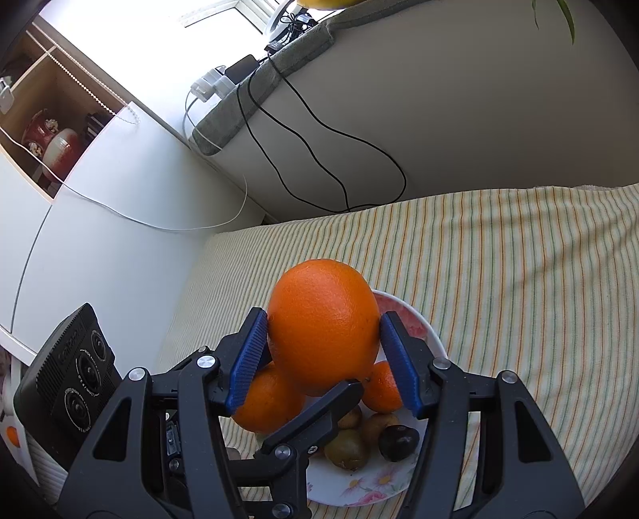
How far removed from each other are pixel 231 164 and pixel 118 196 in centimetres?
27.6

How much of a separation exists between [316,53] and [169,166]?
43.0cm

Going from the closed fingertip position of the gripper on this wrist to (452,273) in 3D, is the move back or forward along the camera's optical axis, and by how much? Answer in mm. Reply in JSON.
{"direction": "forward", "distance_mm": 48}

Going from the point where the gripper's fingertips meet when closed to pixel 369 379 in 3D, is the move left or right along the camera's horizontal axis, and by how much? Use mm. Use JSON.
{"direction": "right", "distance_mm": 30}

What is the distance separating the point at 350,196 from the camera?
1.568ft

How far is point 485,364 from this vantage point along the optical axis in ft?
0.42

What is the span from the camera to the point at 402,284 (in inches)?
7.99

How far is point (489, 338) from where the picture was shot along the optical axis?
5.30 inches

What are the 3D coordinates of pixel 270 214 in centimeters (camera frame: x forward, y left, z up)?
(67.2, 14.4, 10.5)

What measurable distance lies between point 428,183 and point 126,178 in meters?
0.63

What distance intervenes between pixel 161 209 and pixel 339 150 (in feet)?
1.34

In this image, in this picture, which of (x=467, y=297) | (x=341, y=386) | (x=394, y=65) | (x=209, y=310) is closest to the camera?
(x=341, y=386)

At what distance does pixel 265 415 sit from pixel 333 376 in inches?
2.99

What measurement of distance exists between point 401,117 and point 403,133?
0.03 metres

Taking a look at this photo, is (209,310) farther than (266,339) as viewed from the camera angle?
Yes

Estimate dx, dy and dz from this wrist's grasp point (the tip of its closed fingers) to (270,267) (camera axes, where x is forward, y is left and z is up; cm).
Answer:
(19.9, 7.0, 1.6)

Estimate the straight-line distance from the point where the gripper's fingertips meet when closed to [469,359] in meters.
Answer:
0.11

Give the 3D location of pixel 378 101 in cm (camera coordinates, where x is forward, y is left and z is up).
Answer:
(28.8, -7.9, 20.9)

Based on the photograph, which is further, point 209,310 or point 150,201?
point 150,201

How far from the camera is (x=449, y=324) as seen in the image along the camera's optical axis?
16.0 centimetres

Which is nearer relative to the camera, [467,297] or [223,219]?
[467,297]

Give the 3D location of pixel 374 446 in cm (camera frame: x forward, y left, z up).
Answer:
(12.2, -3.5, -12.8)

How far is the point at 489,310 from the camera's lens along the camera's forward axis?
0.472ft

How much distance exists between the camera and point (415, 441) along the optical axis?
10.1cm

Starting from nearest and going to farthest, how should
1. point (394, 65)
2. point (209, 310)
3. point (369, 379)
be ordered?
point (369, 379)
point (394, 65)
point (209, 310)

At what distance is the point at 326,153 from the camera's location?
39.8 centimetres

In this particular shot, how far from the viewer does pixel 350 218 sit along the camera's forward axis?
280 millimetres
